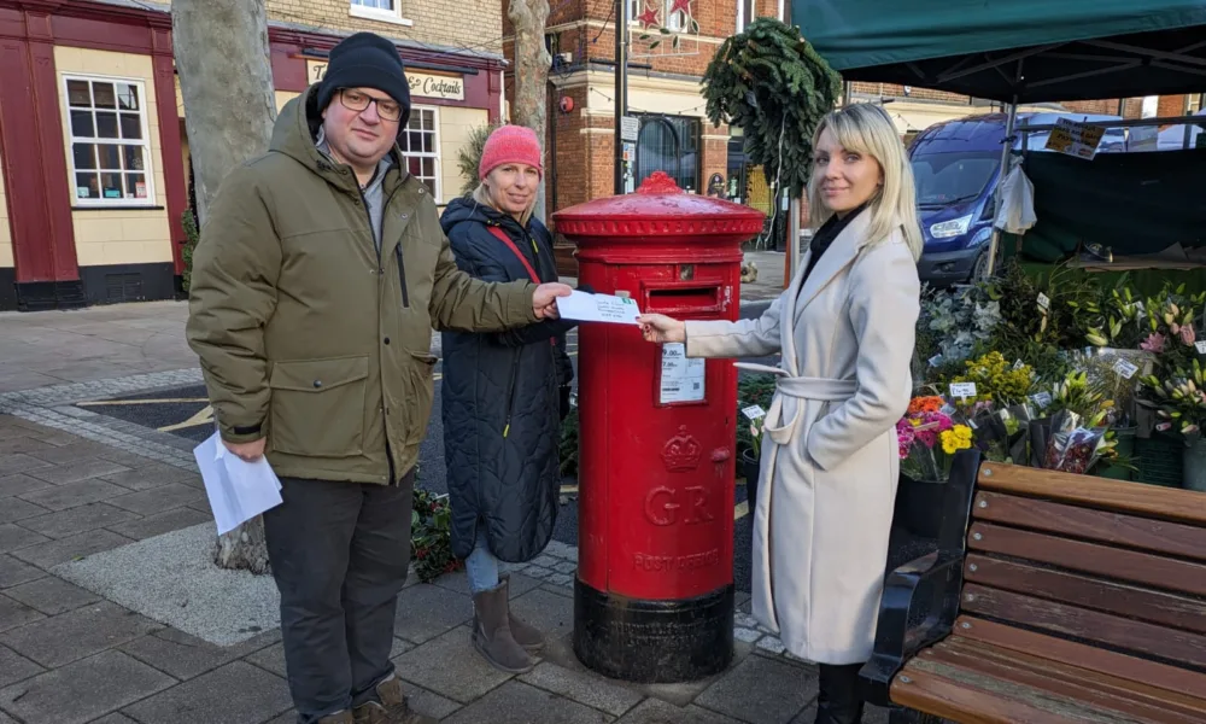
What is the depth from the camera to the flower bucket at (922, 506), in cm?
321.1
